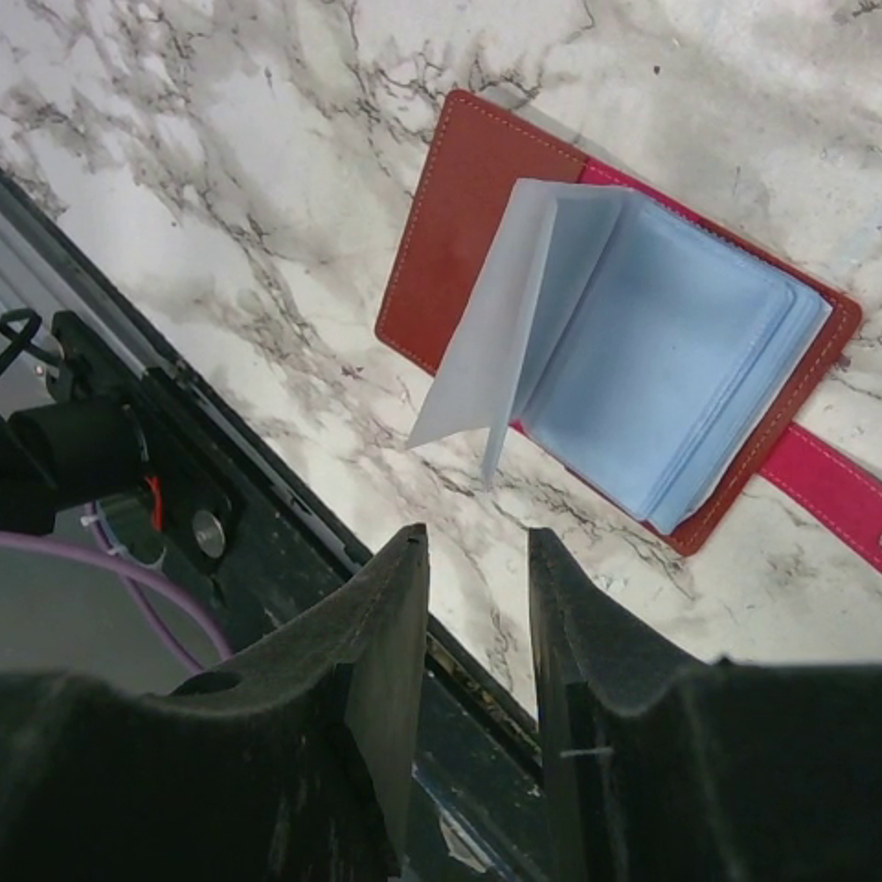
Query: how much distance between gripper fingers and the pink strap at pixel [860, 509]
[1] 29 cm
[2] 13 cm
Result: 2
